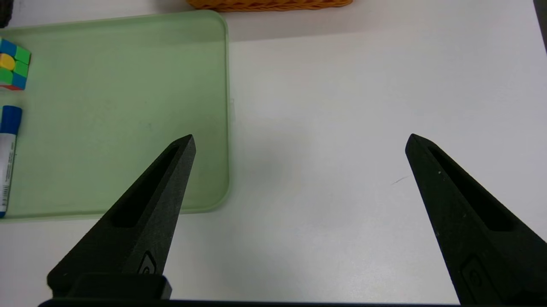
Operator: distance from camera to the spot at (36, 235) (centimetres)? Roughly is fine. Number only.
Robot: 34
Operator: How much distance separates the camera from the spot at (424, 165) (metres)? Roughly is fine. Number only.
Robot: 0.11
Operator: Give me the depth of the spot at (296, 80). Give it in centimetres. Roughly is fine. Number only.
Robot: 36
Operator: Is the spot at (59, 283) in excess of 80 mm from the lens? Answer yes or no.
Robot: No
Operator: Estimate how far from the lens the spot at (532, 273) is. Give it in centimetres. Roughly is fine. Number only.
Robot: 6
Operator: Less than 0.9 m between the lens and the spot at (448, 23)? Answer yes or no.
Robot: Yes
